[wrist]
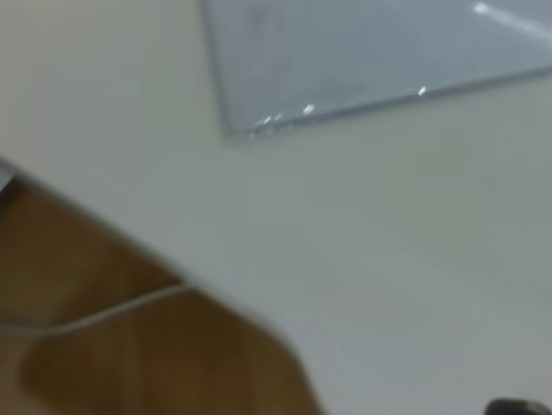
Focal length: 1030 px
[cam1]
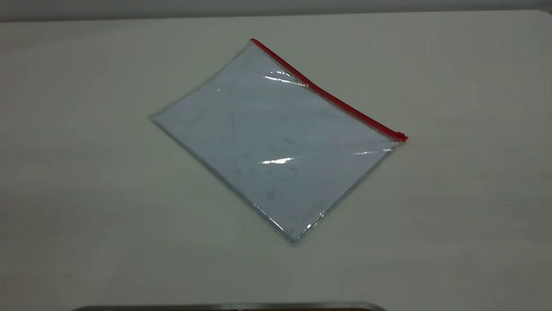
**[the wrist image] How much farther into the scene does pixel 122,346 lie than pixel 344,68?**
31.5 inches

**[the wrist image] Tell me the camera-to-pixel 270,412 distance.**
50.5 inches

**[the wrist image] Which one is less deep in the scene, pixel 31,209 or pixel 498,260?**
pixel 498,260

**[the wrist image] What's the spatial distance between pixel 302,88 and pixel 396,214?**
3.4 inches

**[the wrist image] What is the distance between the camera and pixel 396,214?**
19.8 inches

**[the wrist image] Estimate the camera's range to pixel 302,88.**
21.1 inches

